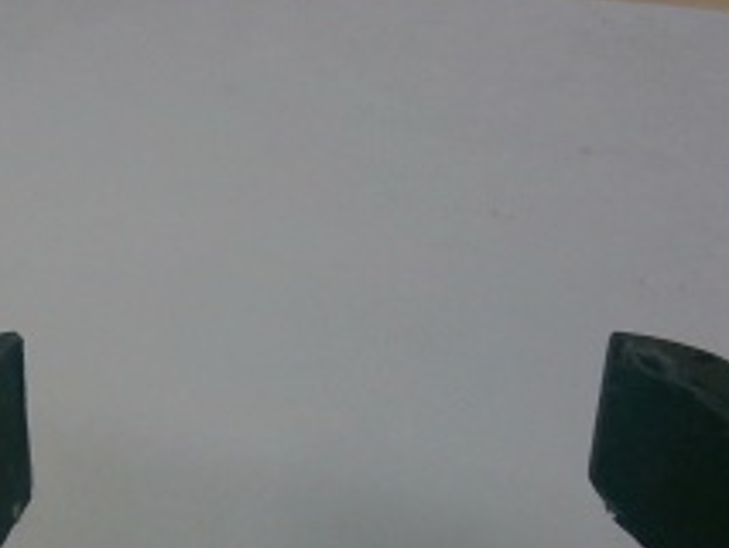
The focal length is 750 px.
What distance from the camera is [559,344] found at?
22.8 centimetres

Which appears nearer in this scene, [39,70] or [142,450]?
[142,450]

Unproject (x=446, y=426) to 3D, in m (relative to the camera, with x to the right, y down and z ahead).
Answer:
(0.021, 0.042, 0.206)

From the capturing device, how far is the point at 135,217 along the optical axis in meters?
0.259

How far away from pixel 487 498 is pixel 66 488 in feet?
0.356

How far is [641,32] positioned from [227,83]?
0.184 metres

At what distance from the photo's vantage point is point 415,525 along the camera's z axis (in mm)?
184

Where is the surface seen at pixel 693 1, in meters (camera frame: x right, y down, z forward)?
(0.163, -0.137, 0.418)

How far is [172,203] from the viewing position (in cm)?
26.5

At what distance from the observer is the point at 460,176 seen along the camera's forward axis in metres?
0.282

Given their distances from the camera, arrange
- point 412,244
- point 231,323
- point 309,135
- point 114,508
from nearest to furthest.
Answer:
point 114,508 < point 231,323 < point 412,244 < point 309,135

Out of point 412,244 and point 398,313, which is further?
point 412,244

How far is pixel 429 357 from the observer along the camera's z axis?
22.2 cm

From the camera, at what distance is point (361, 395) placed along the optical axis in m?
0.210

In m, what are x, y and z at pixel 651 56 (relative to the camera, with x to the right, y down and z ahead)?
(0.118, -0.090, 0.343)

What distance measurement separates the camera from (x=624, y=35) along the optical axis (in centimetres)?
35.5

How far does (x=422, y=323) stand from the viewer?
23.1 centimetres

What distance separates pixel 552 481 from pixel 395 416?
43mm

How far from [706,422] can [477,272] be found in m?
0.162

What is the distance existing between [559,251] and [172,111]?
0.531 ft

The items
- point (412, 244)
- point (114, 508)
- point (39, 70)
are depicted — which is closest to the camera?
point (114, 508)

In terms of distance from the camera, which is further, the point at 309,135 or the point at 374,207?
the point at 309,135

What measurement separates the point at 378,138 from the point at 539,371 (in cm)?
11.8
